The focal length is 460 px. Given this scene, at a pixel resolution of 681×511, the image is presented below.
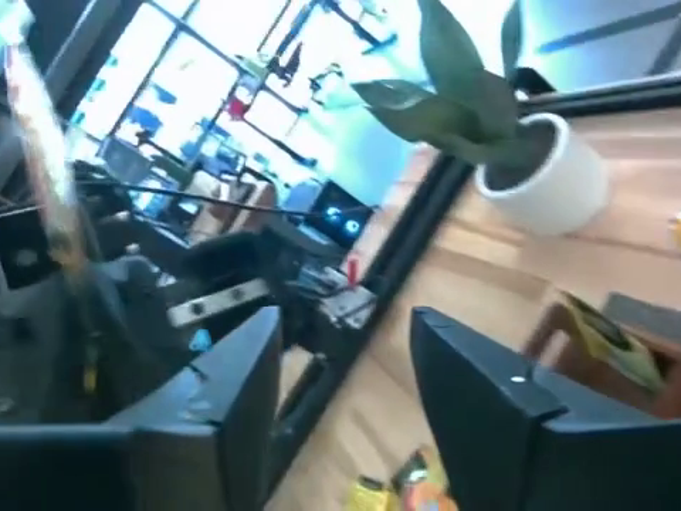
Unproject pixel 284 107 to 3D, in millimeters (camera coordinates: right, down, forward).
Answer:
(-443, -1164, 3620)

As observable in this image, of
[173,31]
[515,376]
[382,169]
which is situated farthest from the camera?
[173,31]

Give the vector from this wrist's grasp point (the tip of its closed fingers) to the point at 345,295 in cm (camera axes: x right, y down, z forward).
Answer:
(0.2, 3.5, 50.7)

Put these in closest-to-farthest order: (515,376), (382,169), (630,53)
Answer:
(515,376) → (630,53) → (382,169)

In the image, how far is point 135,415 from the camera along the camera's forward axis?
5.9 centimetres

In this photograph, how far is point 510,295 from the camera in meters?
0.46

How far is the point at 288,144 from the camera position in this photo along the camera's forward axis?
364.3cm

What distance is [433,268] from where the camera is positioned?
585mm

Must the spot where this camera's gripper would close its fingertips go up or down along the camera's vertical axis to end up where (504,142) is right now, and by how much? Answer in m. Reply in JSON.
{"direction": "up", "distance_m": 0.116}

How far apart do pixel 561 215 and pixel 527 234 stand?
60 millimetres

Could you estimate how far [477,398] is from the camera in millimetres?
79

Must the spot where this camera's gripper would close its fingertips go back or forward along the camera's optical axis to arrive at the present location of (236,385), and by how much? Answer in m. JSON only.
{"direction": "back", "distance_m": 0.042}

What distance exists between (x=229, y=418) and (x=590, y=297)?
39.8 centimetres

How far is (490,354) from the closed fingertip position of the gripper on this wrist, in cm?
3.5

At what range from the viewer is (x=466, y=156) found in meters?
0.42

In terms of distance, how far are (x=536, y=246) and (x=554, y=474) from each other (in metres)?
0.44

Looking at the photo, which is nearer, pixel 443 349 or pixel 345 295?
pixel 443 349

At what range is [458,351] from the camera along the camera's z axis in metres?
0.09

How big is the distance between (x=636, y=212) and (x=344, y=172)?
2981mm

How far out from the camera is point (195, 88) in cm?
349.6

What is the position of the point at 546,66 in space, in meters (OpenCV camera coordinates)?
(0.907, -0.835, 2.091)

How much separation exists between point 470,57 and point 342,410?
41.8cm

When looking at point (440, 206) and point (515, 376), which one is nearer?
point (515, 376)

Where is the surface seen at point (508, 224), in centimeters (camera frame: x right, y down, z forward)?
(18.2, -3.3, 51.7)

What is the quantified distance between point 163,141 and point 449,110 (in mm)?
3526

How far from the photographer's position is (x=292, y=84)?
3.61 metres

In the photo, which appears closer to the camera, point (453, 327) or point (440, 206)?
point (453, 327)
